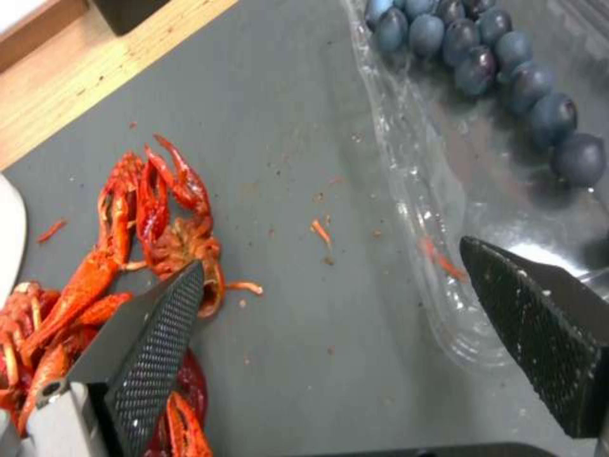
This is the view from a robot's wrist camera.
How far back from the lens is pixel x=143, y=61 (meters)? It's 0.314 m away.
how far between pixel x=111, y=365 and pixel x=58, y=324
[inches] Roughly 5.0 in.
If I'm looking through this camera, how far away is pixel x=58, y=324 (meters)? Looks like 0.165 m.
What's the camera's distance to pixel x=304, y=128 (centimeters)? I'd say 21.0 cm.
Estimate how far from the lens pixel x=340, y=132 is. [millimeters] It's 199 mm away.
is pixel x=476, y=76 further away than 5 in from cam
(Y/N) Y
